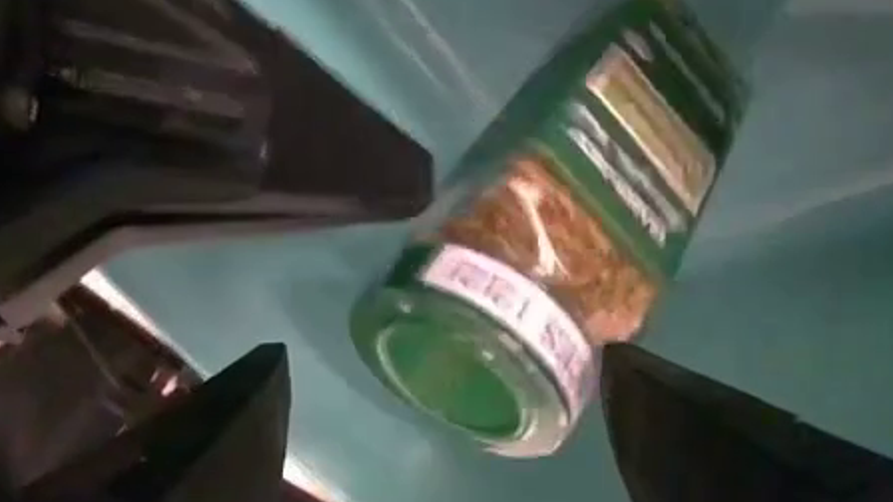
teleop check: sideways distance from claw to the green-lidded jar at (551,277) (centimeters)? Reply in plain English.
About 1.4 cm right.
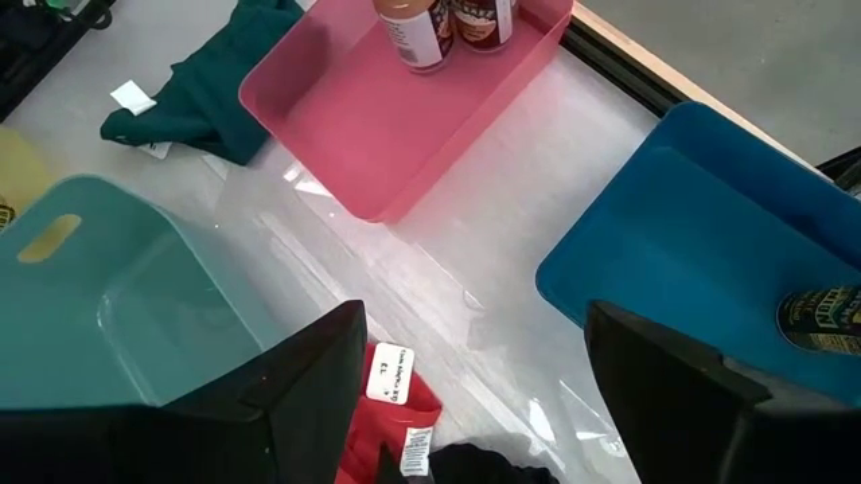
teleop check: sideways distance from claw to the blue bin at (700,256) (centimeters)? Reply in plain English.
About 20.8 cm right.
